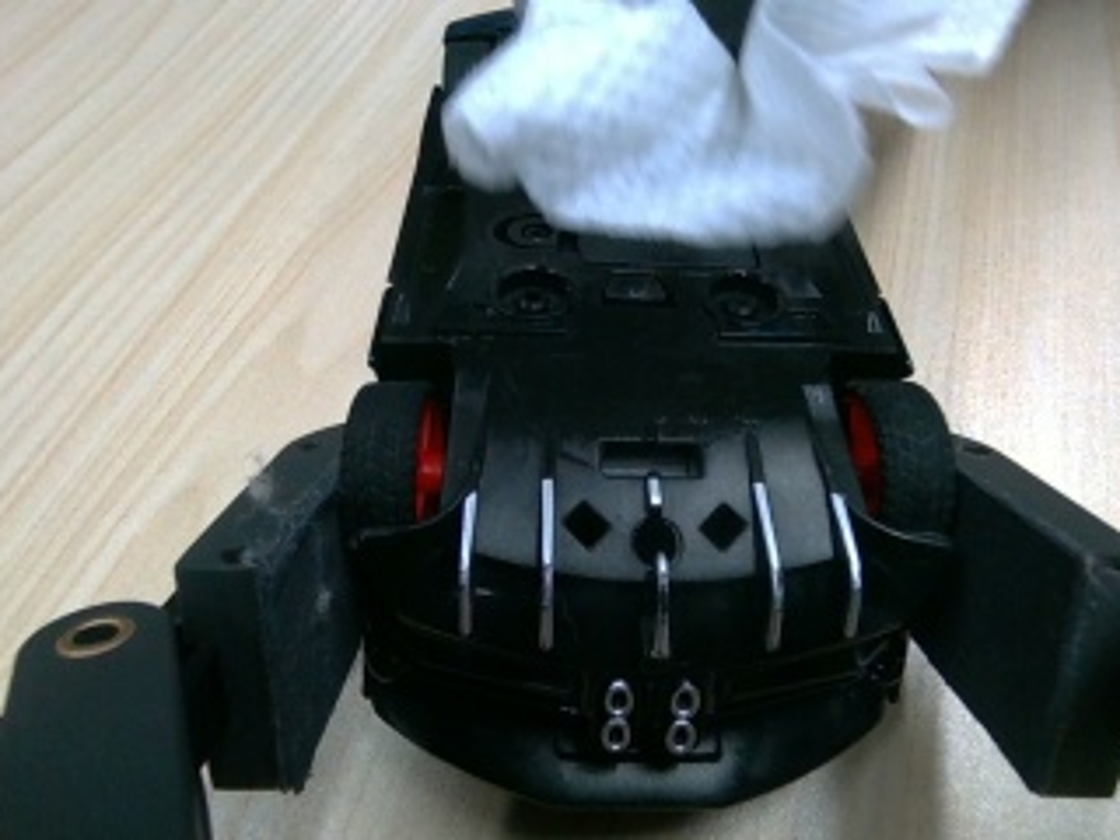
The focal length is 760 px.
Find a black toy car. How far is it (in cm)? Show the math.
Location: (649, 456)
Opposite edges: (376, 369), (945, 517)
Apparent size = sqrt((945 - 376)^2 + (517 - 369)^2) = 588 px
Actual size: about 6.2 cm
Depth = focal length * actual size / apparent size = 760 * 6.2 / 588 = 8.0 cm
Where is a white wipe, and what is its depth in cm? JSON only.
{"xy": [659, 141], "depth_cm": 9.3}
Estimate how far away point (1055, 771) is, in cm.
6.6
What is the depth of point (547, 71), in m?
0.092
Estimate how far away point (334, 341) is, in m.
0.150
